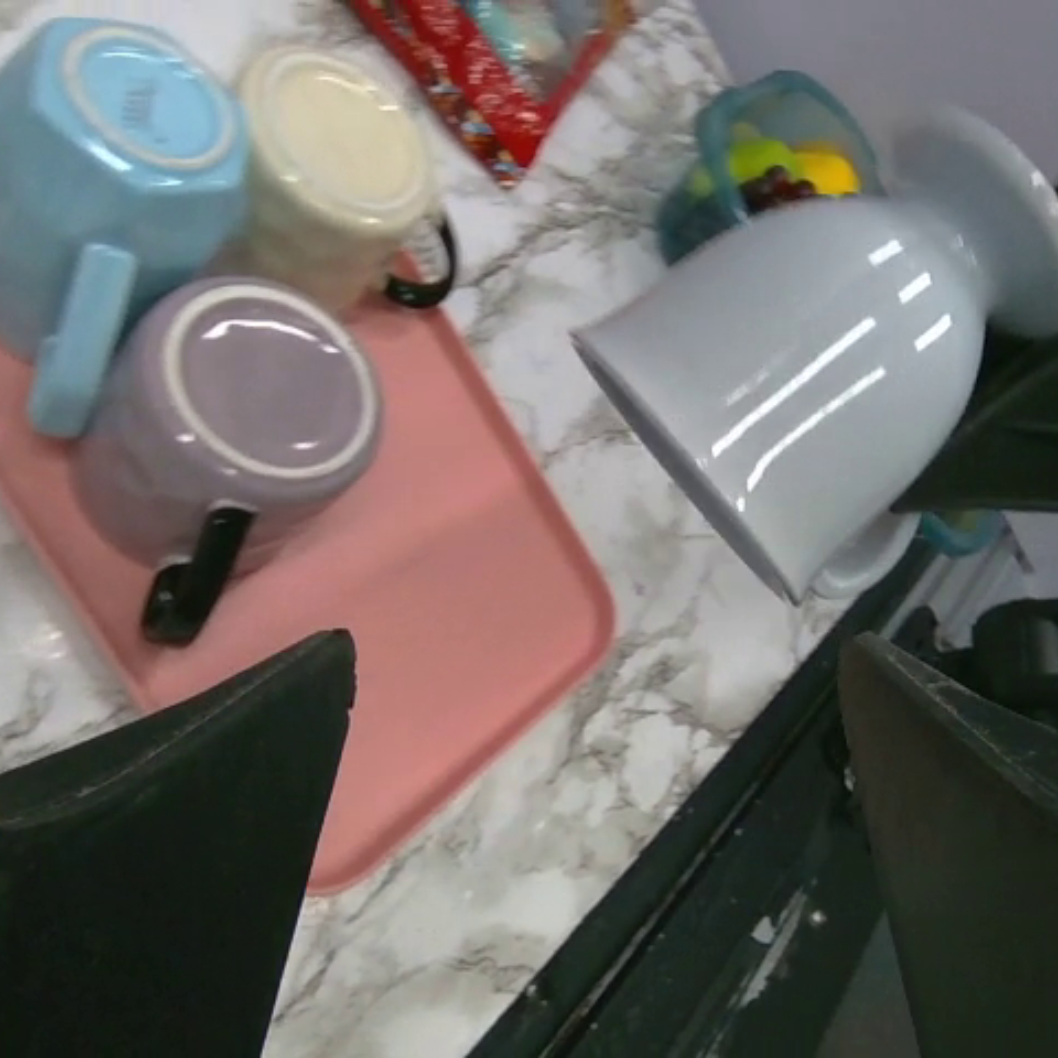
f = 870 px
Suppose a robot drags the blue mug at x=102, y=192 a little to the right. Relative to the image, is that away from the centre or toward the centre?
toward the centre

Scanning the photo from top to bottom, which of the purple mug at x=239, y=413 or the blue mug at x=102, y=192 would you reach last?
the purple mug

